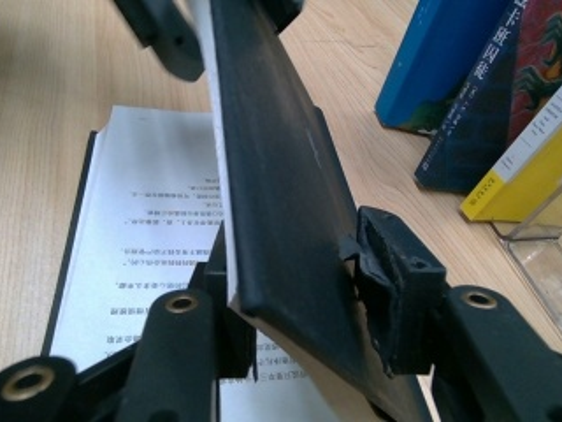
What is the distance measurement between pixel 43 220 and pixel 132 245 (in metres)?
0.052

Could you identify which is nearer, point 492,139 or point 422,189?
point 492,139

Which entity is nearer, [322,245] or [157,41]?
[322,245]

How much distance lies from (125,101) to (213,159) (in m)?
0.089

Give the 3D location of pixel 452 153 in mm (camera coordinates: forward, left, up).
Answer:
(263, -117, 39)

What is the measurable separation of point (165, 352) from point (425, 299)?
4.8 centimetres

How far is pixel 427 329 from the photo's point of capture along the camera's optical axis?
7.5 centimetres

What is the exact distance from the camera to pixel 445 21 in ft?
0.866

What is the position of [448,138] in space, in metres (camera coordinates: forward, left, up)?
(0.254, -0.111, 0.048)

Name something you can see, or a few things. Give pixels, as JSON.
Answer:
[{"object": "cover", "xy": [274, 159]}]

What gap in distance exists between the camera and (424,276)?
0.071 m

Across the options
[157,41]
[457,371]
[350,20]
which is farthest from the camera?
[350,20]

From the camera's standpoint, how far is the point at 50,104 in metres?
0.271

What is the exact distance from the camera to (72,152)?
24.6 cm

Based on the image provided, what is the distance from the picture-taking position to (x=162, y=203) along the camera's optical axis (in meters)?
0.232

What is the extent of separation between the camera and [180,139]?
10.74 inches

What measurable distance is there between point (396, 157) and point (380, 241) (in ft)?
0.784

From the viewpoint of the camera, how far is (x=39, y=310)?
0.178 meters
